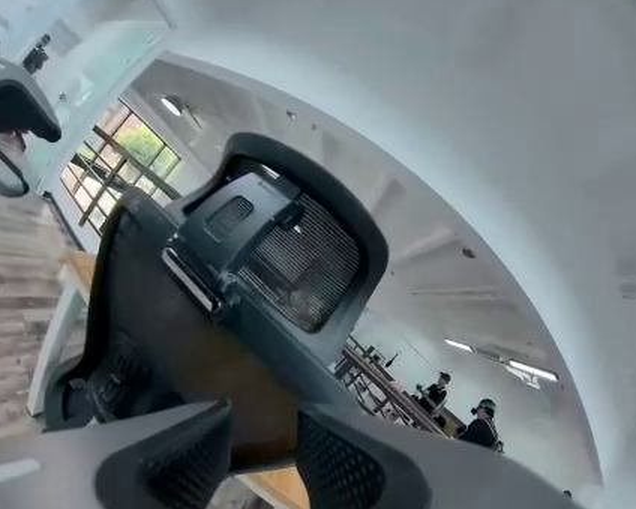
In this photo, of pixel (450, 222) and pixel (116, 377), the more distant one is pixel (450, 222).
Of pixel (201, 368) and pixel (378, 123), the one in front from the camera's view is pixel (201, 368).
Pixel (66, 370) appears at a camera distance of 27.8 centimeters.
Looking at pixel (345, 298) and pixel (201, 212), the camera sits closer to pixel (201, 212).
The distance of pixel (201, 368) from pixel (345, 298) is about 22.7 centimeters.
